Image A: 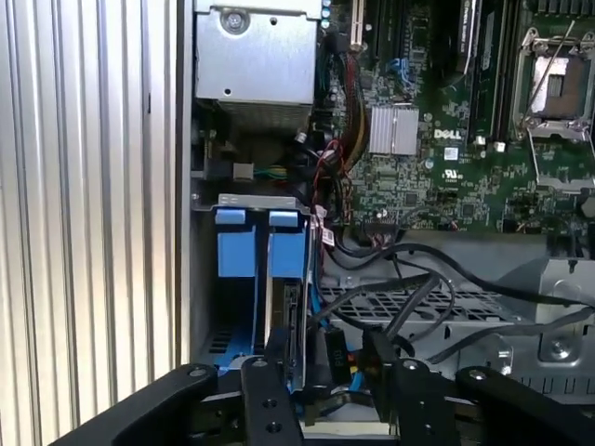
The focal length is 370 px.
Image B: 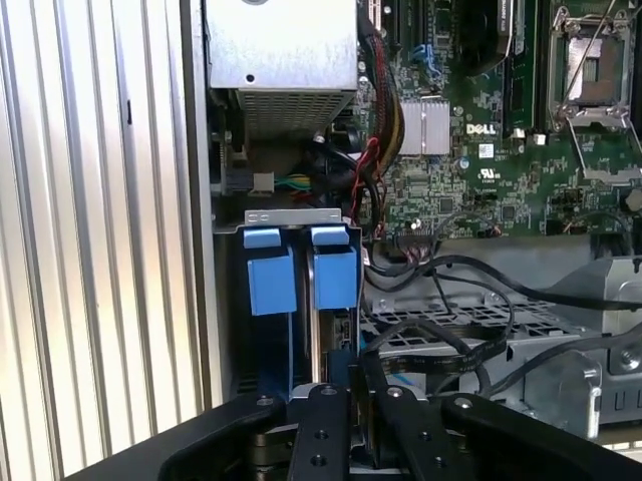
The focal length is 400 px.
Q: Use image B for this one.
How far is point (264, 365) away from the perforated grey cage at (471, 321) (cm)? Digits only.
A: 16.5
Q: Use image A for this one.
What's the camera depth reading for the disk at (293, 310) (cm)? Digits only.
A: 22.5
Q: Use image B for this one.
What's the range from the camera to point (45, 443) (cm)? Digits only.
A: 31.7
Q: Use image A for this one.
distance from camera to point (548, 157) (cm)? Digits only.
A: 35.8
